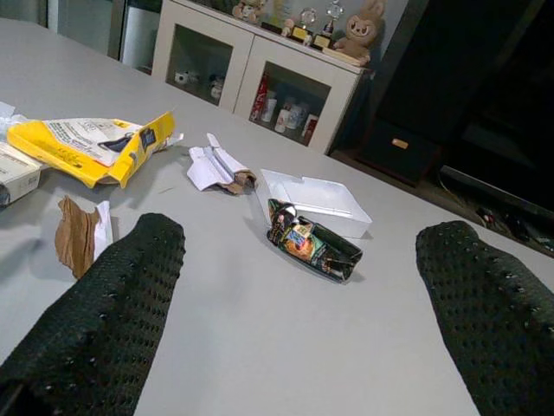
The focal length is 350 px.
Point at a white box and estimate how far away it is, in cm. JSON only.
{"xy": [316, 199], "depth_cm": 47.3}
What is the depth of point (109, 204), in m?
0.36
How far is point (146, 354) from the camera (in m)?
0.08
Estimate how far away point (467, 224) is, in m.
0.09
